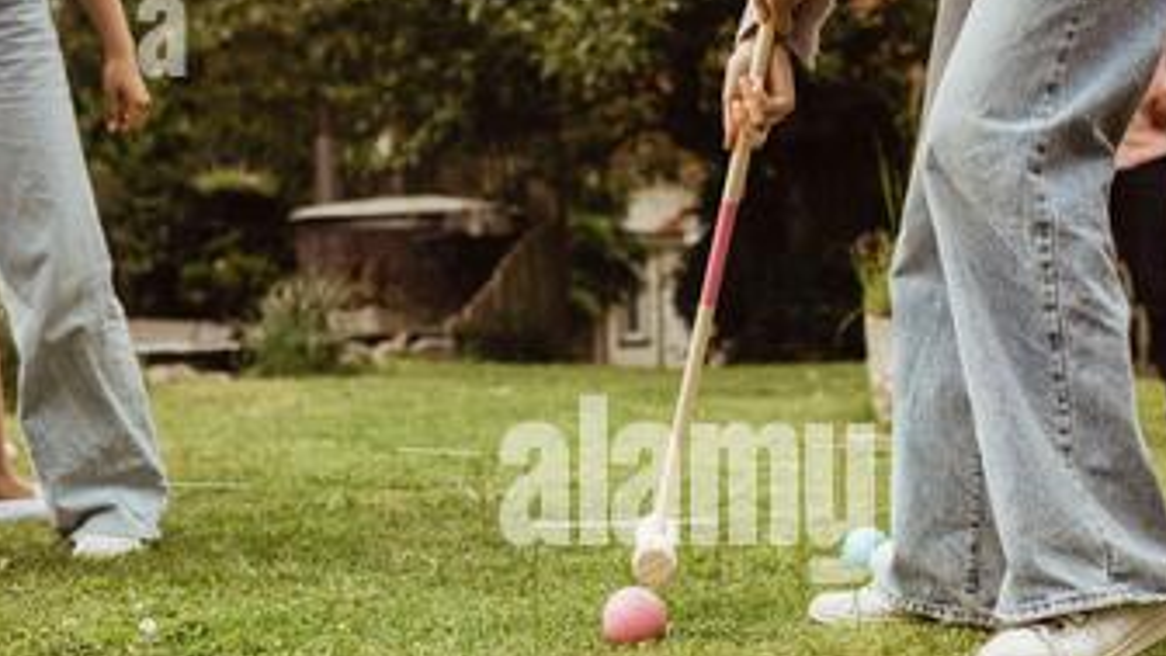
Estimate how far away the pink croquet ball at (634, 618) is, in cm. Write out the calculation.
Edges: (600, 616), (668, 616)
Physical span ~ 9.4 cm
Span in pixels = 668 - 600 = 68 px
Focal length ~ 1660 px
Depth = focal length * physical span / span in pixels = 1660 * 9.4 / 68 = 229.5 cm
